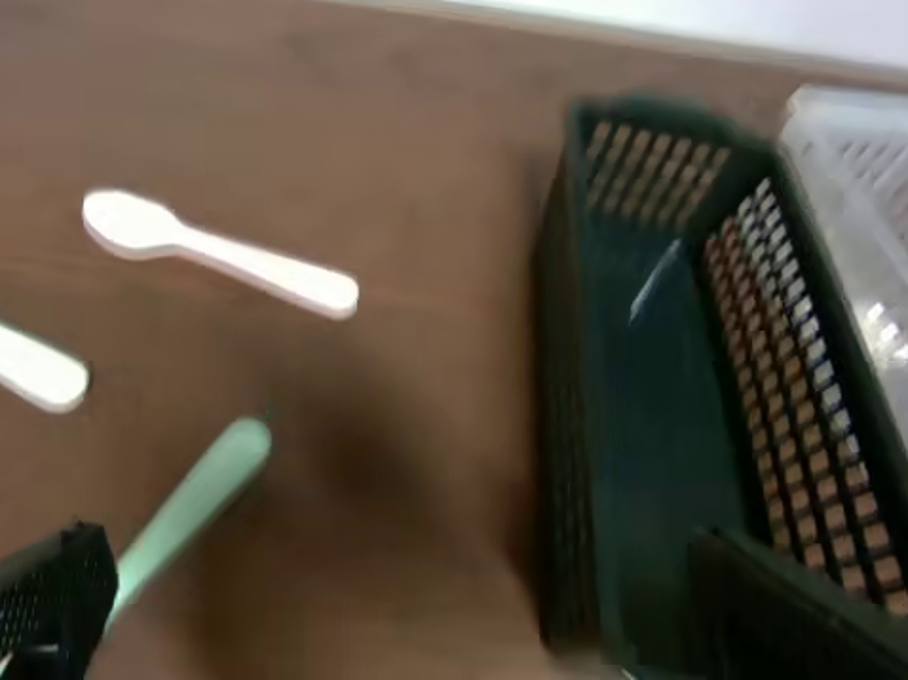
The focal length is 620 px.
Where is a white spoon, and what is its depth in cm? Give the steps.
Location: (135, 226)
Edge pixels: (82, 210), (356, 302)
Span in pixels = √((356 - 82)² + (302 - 210)²) = 289 px
Actual span ≈ 16.6 cm
Distance from the camera = focal length · actual span / span in pixels = 620 · 16.6 / 289 = 35.6 cm
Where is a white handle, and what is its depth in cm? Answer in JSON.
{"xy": [21, 363], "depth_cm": 29.2}
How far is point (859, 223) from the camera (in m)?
0.315
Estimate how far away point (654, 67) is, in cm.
53.6
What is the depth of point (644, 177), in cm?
36.8
